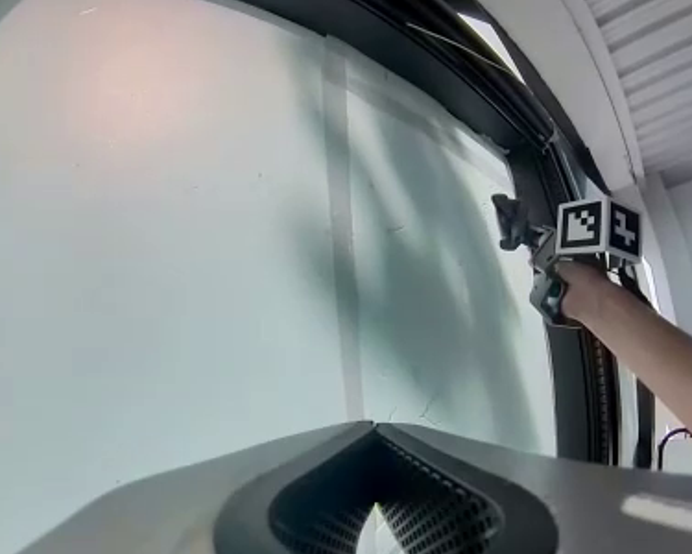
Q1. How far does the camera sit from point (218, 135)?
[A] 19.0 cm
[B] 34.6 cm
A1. [A]

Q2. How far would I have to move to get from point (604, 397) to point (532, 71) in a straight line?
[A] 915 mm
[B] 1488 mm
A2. [B]

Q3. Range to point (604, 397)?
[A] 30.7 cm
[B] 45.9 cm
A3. [A]

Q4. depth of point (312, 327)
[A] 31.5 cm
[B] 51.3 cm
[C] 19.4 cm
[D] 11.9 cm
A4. [C]

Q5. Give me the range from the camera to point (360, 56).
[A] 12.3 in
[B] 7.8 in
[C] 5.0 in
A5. [A]

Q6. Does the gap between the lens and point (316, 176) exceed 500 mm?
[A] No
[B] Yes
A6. [A]

